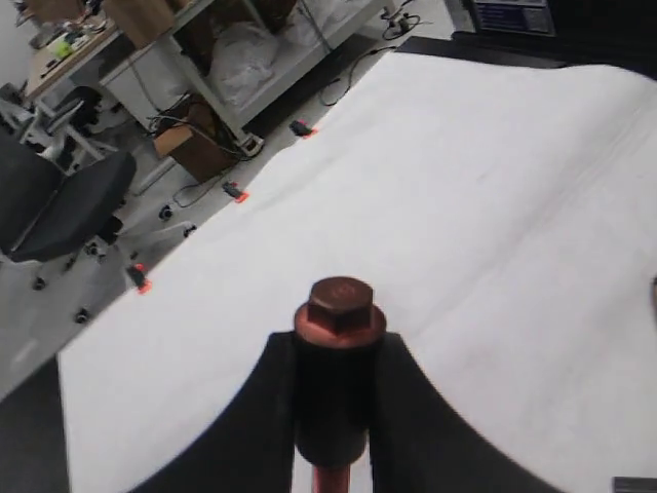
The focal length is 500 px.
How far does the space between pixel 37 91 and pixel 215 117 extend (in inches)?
31.58

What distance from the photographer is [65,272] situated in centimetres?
270.7

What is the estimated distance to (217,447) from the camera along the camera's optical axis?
7.5cm

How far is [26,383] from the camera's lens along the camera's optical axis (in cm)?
65.0

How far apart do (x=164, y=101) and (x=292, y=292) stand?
235.4 cm

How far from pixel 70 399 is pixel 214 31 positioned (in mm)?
2231

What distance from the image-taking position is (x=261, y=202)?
0.65m

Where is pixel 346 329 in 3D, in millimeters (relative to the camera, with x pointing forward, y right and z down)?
(103, 3, 21)

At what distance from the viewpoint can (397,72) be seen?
69.1 centimetres

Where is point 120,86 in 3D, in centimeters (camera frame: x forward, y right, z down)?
(250.9, -105.0, -68.3)

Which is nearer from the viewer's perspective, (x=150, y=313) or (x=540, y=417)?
(x=540, y=417)

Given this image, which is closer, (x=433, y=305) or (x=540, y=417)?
(x=540, y=417)

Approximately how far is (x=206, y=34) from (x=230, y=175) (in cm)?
68.2

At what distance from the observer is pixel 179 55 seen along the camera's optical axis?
7.398 ft

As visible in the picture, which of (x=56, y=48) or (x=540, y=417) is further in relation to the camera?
(x=56, y=48)

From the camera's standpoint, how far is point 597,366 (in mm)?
307

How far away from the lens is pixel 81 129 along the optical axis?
3029 mm
